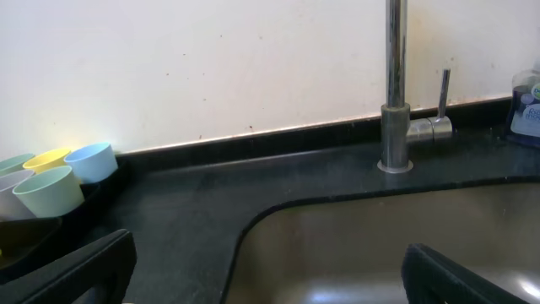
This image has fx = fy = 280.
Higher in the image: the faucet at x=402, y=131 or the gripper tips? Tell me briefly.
In the image, the faucet at x=402, y=131 appears higher than the gripper tips.
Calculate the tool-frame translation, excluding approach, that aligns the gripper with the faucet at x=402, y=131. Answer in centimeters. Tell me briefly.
Move 17.8 centimetres to the right and 7.5 centimetres down.
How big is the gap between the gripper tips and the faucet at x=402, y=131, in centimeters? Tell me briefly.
My estimate: 34.2 centimetres.
